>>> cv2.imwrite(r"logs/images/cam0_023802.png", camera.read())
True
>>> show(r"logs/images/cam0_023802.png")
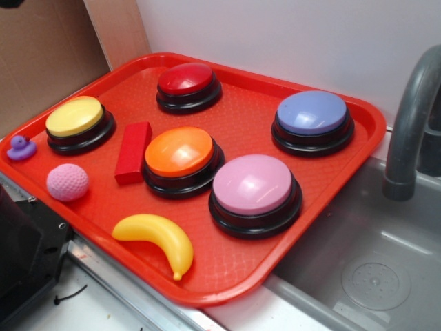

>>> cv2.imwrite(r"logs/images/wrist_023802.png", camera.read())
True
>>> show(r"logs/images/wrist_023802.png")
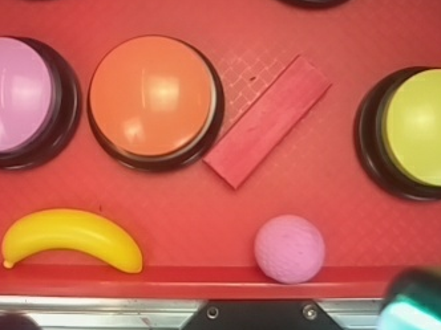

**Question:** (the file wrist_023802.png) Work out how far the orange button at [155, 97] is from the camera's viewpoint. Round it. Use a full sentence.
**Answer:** From the look of it, the orange button at [155, 97] is 26 cm from the camera.

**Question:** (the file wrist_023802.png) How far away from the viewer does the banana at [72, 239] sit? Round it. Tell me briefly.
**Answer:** The banana at [72, 239] is at a depth of 26 cm.

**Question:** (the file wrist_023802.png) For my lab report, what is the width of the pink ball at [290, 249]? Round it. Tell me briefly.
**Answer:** Measured across, the pink ball at [290, 249] comes to 4 cm.

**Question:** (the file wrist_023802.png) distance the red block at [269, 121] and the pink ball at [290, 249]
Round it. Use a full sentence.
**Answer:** distance from the red block at [269, 121] to the pink ball at [290, 249] is roughly 8 cm

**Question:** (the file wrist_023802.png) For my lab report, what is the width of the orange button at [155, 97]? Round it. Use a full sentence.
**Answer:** The real width of the orange button at [155, 97] is roughly 8 cm.

